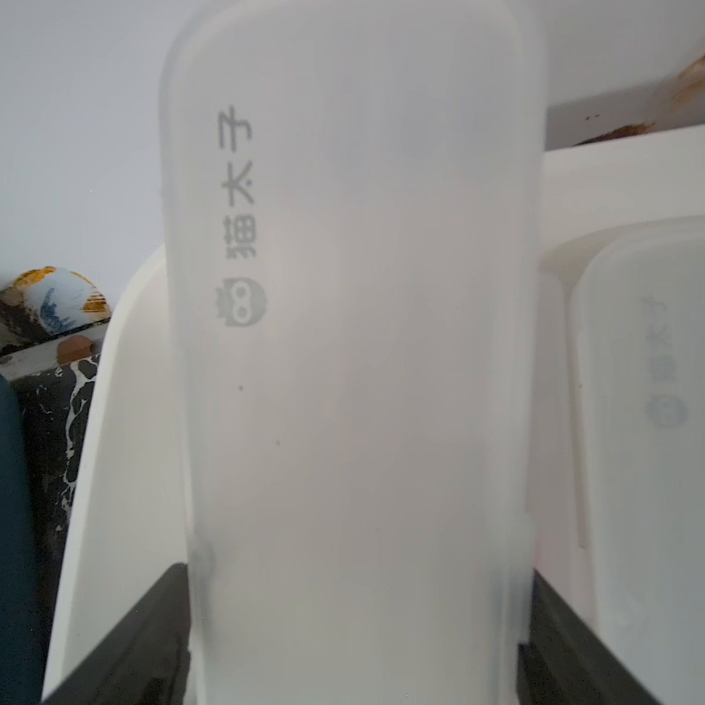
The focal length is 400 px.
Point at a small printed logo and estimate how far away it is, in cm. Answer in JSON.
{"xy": [243, 302], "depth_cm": 8.9}
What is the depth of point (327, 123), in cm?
8.1
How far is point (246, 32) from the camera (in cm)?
8.1
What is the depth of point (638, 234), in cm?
12.6
